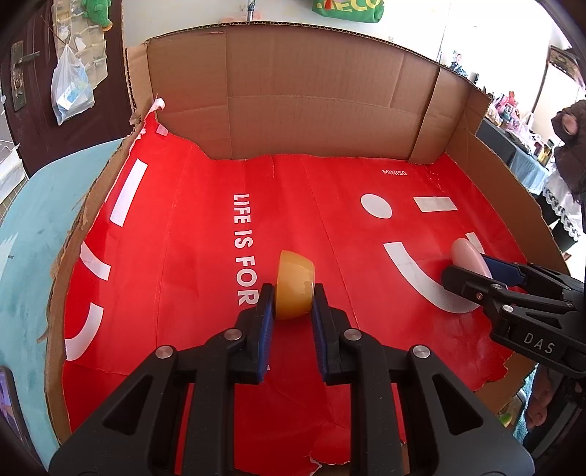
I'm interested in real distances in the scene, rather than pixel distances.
Q1. Any idea how far the spot at (415, 205) is from the spot at (248, 157)?
A1. About 178 mm

Q2. What distance separates the spot at (192, 147) from the camera?
A2. About 188 mm

Q3. Find the distance between the spot at (312, 248) and the spot at (192, 147).
A3. About 145 mm

